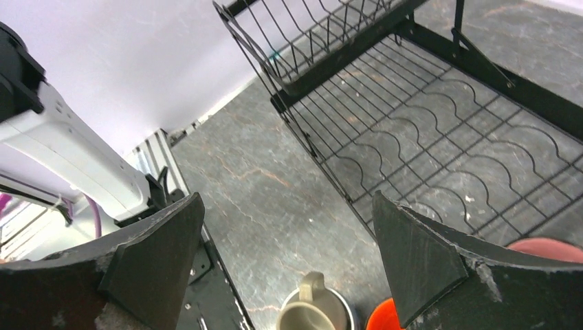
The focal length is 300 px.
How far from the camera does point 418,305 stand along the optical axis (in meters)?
0.097

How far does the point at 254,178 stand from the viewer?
56.1 cm

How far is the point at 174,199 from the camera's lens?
595mm

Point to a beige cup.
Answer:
[313,313]

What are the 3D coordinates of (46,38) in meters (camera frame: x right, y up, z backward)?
(-0.432, 0.225, -0.522)

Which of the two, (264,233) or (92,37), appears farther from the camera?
(92,37)

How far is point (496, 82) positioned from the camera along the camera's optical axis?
427 mm

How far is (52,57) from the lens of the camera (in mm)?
543

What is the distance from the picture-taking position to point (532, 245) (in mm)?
259

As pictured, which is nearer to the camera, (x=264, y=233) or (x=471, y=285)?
(x=471, y=285)

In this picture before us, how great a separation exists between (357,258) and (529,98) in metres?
0.318

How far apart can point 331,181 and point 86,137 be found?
0.334 meters

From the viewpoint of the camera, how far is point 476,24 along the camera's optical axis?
0.537 meters

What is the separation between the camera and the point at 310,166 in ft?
1.729

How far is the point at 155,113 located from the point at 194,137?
0.413ft

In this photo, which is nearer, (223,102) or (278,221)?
(278,221)

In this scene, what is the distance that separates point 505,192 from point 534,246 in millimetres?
134

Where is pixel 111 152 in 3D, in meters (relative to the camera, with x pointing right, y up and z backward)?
(-0.231, 0.017, -0.382)
